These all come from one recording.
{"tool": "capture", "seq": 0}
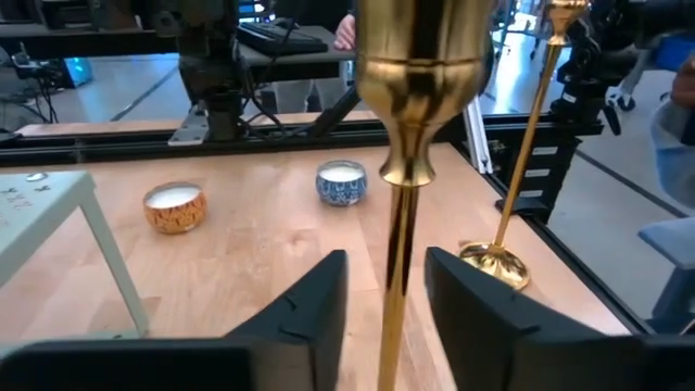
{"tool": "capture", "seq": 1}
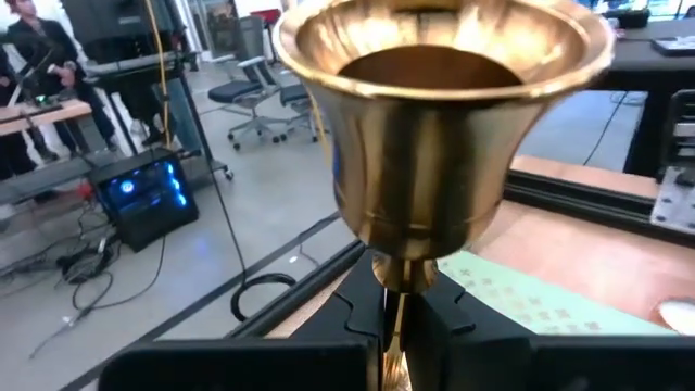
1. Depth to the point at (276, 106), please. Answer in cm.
379 cm
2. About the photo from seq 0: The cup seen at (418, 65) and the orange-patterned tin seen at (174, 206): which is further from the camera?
the orange-patterned tin
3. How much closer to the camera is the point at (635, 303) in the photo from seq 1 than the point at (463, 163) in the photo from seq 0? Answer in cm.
15 cm
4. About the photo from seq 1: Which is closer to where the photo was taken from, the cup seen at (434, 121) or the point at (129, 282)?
the cup seen at (434, 121)
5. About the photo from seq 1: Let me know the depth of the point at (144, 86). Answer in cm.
241 cm
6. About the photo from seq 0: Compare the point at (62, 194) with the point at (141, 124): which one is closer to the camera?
the point at (62, 194)
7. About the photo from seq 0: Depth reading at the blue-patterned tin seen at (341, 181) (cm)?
40 cm
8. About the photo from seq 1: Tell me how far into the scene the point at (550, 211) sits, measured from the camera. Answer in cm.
52 cm
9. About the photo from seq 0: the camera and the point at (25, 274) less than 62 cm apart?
yep
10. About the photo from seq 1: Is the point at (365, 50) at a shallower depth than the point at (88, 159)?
yep
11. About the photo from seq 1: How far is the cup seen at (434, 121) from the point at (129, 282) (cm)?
225 cm
